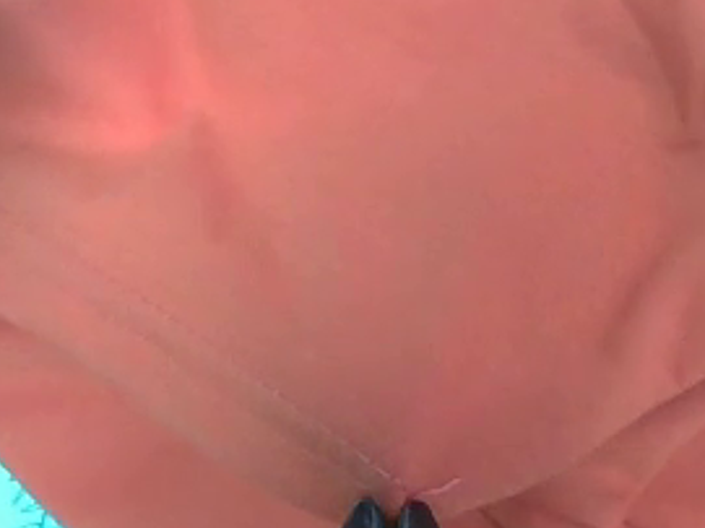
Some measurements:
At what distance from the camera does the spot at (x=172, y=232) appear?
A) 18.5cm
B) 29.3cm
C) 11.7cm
A) 18.5cm

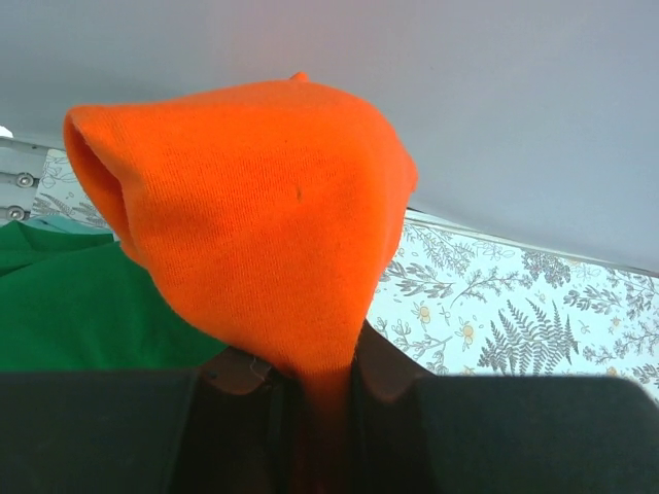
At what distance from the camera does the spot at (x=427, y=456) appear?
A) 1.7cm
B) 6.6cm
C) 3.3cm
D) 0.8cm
C) 3.3cm

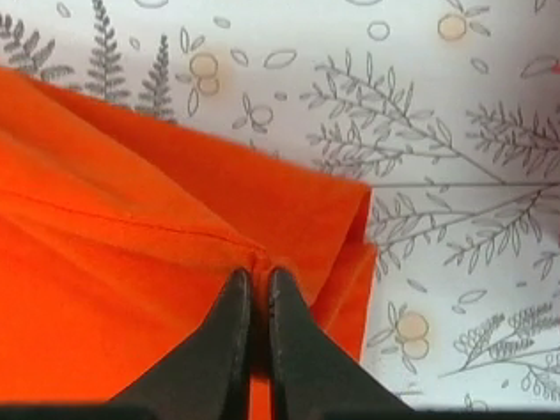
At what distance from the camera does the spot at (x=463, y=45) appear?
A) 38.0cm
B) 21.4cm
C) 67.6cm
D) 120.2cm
B) 21.4cm

